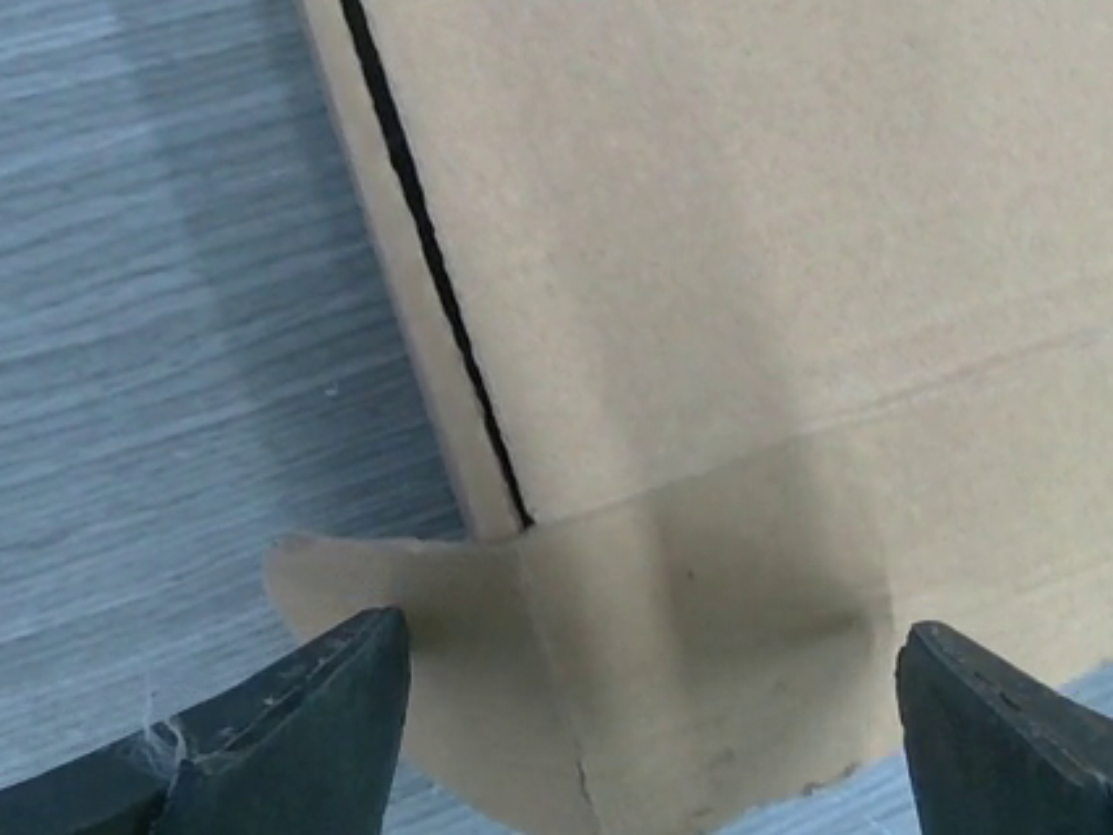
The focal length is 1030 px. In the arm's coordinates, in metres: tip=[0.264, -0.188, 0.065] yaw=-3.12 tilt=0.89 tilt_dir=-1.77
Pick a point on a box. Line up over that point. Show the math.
Box: at (991, 257)
Where the gripper would land: (642, 626)
Gap right in the picture: about 0.050 m
Gap up in the picture: about 0.055 m
Picture right, in the arm's axes = (cos(yaw), sin(yaw)) = (cos(-3.12), sin(-3.12)) = (-1.000, -0.022)
Picture up, in the arm's axes = (-sin(yaw), cos(yaw)) = (0.022, -1.000)
Move = gap right * picture right + gap up * picture up = 0.050 * (-1.000, -0.022) + 0.055 * (0.022, -1.000) = (-0.049, -0.056) m
Target = tip + move = (0.264, -0.188) + (-0.049, -0.056) = (0.215, -0.244) m
Length of the move = sqrt((-0.049)^2 + (-0.056)^2) = 0.074 m
Lined up before the move (within 0.02 m)? 0.074 >= 0.02, so no
